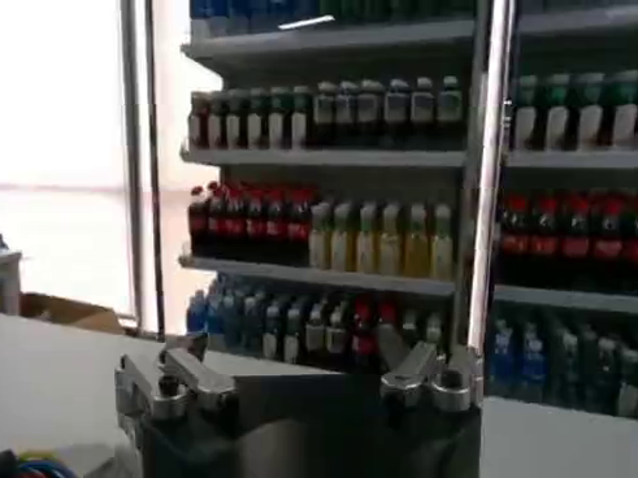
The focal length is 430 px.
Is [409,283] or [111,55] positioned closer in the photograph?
[409,283]

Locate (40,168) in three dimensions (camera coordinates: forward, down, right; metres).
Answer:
(2.368, -0.411, -1.611)

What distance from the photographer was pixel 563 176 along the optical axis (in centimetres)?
139.6

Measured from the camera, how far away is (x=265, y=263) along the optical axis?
1357 millimetres

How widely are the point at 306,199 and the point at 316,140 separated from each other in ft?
0.602

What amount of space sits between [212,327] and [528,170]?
3.780ft

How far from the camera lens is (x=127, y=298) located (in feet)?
7.657

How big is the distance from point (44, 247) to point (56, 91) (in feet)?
2.965

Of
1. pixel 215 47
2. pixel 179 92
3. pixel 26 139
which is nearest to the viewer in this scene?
pixel 215 47

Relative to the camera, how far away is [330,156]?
1303mm

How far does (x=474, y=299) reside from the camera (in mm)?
1105

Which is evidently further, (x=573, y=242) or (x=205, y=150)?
(x=205, y=150)

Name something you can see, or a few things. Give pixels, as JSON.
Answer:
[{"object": "shirt", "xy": [40, 463]}]

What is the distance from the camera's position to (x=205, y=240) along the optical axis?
145.7 centimetres

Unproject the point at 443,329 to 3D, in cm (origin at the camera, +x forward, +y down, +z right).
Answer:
(132.0, 27.2, 37.2)

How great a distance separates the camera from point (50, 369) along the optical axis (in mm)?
530

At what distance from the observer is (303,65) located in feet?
4.945

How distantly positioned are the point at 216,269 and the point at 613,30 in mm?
1264
